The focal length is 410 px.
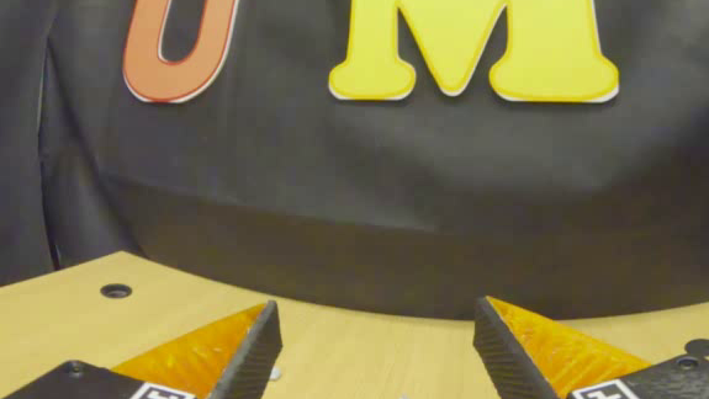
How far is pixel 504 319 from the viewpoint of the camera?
134mm

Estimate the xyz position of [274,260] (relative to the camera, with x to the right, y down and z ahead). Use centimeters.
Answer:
(-12.7, 11.3, 61.5)

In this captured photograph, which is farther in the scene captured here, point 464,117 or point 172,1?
point 172,1

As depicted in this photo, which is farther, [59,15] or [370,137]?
[59,15]

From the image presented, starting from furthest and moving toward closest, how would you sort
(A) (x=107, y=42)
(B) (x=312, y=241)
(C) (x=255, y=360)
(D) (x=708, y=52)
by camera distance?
1. (A) (x=107, y=42)
2. (B) (x=312, y=241)
3. (D) (x=708, y=52)
4. (C) (x=255, y=360)

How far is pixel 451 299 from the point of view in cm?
54.1

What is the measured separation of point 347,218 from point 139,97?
48.4 centimetres

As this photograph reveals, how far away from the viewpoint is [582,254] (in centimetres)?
44.7

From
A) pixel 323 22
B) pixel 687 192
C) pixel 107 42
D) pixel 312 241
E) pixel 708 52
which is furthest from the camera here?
pixel 107 42

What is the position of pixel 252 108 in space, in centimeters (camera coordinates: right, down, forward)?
(-15.5, -14.9, 56.1)

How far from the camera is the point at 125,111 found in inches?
26.59

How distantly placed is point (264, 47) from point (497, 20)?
0.341 metres

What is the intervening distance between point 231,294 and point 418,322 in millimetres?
320

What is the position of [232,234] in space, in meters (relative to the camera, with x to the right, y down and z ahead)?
(-0.200, 0.071, 0.628)

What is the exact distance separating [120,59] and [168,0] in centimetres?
18.5

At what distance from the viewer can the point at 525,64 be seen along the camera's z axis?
1.316 ft

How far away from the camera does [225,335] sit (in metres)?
0.128

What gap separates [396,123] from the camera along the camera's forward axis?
0.484 metres

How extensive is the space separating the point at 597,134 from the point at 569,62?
103 millimetres

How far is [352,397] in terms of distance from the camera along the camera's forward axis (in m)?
0.388

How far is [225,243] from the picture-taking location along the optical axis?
643mm

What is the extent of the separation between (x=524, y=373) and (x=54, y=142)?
1035 millimetres

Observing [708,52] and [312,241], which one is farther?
[312,241]
